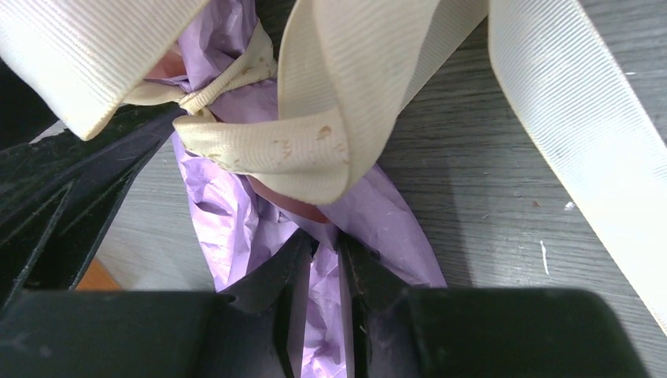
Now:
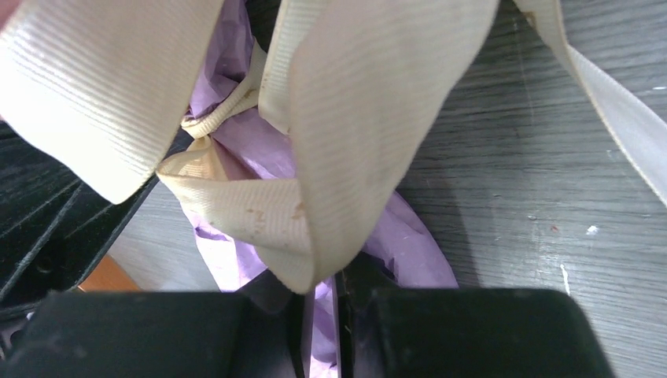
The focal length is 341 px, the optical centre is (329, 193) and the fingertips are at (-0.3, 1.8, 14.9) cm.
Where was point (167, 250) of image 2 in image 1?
[153, 239]
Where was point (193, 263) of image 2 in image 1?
[180, 252]
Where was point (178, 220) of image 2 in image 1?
[169, 204]
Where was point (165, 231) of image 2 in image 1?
[153, 218]
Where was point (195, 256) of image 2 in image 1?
[183, 243]
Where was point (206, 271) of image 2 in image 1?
[195, 260]
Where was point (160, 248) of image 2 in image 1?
[145, 236]
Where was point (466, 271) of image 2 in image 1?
[453, 250]
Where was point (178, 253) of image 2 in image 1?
[164, 241]
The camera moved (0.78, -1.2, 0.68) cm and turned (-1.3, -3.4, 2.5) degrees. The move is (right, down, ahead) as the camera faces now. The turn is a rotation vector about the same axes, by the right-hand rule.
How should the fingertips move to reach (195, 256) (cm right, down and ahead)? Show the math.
Same point in image 1: (183, 243)
Lens distortion: small
Corrected for the turn = (183, 243) rotated by (1.3, 3.4, -2.5) degrees = (209, 240)
Shift in y = 240 - 256 = -16 px
Pixels from centre = 240 - 193 = 47 px
Depth = (focal length * move down - pixels from centre * move ahead) / shift = (341 * (-1.2) - 47 * 0.68) / (-16) = (-409.2 - 31.96) / (-16) = -441.16 / (-16) = 27.6 cm
Right of the camera = (x - centre x) * depth / focal length = (195 - 329) * 27.6 / 341 = -10.8 cm
Down from the camera = (y - centre y) * depth / focal length = (256 - 193) * 27.6 / 341 = 5.1 cm
Offset = (right, down, depth) - fingertips = (-10.8, 5.1, 27.6) - (-0.3, 1.8, 14.9) = (-10.5, 3.3, 12.7) cm
Between the fingers? no
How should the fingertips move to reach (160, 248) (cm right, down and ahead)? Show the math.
Same point in image 1: (145, 236)
Lens distortion: small
Corrected for the turn = (145, 236) rotated by (1.3, 3.4, -2.5) degrees = (173, 234)
Shift in y = 234 - 248 = -14 px
Pixels from centre = 234 - 193 = 41 px
Depth = (focal length * move down - pixels from centre * move ahead) / shift = (341 * (-1.2) - 41 * 0.68) / (-14) = (-409.2 - 27.88) / (-14) = -437.08 / (-14) = 31.2 cm
Right of the camera ~ -15.6 cm
Down from the camera ~ 5.1 cm
Offset = (right, down, depth) - fingertips = (-15.6, 5.1, 31.2) - (-0.3, 1.8, 14.9) = (-15.3, 3.3, 16.3) cm
Between the fingers? no
